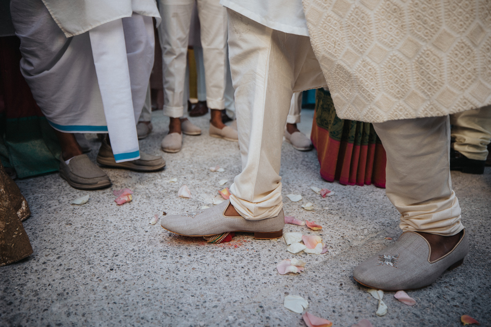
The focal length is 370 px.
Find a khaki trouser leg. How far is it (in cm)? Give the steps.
Location: (420, 174)
Edges: (406, 119), (437, 234)
Span in the image = √((437 - 406)² + (234 - 119)²) = 119 px
Actual span ≈ 24.0 cm
Distance from the camera = focal length · actual span / span in the image = 370 · 24.0 / 119 = 74.6 cm
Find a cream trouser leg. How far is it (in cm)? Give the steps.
Location: (265, 106)
Edges: (256, 218), (270, 28)
Span in the image = √((270 - 256)² + (218 - 28)²) = 191 px
Actual span ≈ 42.4 cm
Distance from the camera = focal length · actual span / span in the image = 370 · 42.4 / 191 = 82.1 cm
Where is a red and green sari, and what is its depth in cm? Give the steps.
Location: (347, 146)
Edges: (316, 92), (377, 187)
Span in the image = √((377 - 316)² + (187 - 92)²) = 113 px
Actual span ≈ 38.4 cm
Distance from the camera = focal length · actual span / span in the image = 370 · 38.4 / 113 = 125.7 cm
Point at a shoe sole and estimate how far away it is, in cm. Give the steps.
Location: (256, 234)
Edges: (160, 226), (282, 235)
Span in the image = √((282 - 160)² + (235 - 226)²) = 122 px
Actual span ≈ 31.2 cm
Distance from the camera = focal length · actual span / span in the image = 370 · 31.2 / 122 = 94.6 cm
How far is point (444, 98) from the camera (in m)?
0.659
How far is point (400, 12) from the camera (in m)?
0.654
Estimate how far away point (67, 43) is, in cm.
117.6
